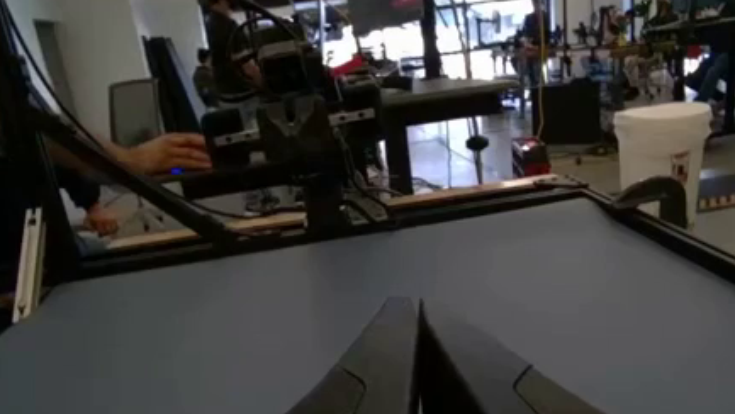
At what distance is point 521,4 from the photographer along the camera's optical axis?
4.863 metres

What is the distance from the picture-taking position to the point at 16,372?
0.510m

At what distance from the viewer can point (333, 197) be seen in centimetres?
75.2

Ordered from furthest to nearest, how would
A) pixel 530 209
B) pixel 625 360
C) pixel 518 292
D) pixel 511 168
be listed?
pixel 511 168
pixel 530 209
pixel 518 292
pixel 625 360

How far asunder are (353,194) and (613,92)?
4526 mm

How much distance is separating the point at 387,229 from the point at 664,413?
459 millimetres

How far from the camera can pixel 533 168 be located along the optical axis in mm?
3495

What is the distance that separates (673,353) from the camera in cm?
40.6

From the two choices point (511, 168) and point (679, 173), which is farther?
point (511, 168)

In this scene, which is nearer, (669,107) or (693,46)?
(669,107)

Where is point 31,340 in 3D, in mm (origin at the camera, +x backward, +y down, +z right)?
(-572, 140, -353)

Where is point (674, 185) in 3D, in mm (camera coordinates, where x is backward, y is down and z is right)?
(-695, -26, 387)

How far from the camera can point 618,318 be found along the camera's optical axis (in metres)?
0.467

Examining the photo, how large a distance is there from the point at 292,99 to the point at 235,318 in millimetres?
232

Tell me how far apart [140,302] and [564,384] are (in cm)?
47.3

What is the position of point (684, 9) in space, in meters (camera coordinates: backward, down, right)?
(-4.224, -1.499, 2.409)

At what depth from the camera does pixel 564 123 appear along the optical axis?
463.3cm

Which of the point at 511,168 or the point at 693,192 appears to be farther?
the point at 511,168

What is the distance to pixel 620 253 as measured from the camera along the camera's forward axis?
59.3 centimetres

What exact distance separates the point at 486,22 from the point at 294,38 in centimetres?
461.4

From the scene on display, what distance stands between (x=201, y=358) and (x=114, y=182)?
335mm

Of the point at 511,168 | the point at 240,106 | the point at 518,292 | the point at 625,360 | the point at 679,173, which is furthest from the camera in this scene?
the point at 511,168

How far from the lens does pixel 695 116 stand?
9.091 ft
